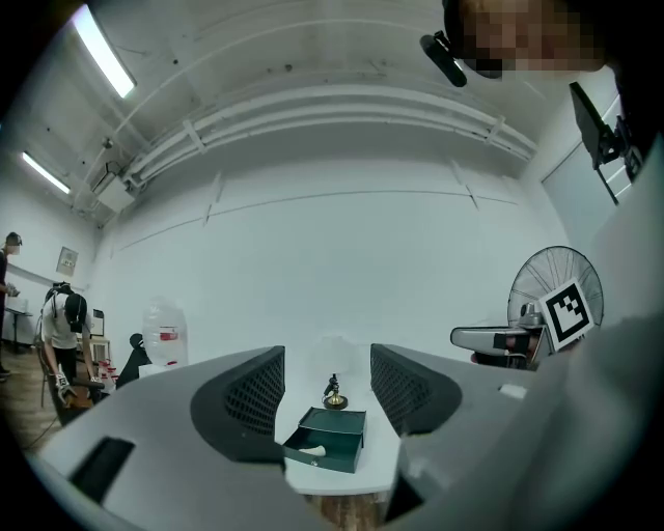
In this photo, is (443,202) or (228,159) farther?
(228,159)

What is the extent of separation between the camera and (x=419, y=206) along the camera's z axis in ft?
3.798

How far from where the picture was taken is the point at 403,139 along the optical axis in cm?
152.3

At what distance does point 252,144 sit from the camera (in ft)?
5.658

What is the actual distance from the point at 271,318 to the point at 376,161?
1.708 m

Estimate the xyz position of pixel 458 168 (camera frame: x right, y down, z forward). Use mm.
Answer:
(1409, -1099, 1306)

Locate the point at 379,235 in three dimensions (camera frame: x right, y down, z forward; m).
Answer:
(0.338, -0.219, 1.093)

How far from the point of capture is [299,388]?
2.575ft

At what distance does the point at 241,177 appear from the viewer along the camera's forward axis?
148.1cm

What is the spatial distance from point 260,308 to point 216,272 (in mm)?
533

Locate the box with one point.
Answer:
(329, 439)

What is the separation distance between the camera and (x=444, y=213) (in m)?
1.124

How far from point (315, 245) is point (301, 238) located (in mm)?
131

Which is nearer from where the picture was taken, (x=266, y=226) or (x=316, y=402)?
(x=316, y=402)

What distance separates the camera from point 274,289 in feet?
3.337

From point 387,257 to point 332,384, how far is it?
2.755 feet

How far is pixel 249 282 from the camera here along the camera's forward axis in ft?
3.444

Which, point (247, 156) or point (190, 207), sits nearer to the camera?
point (190, 207)
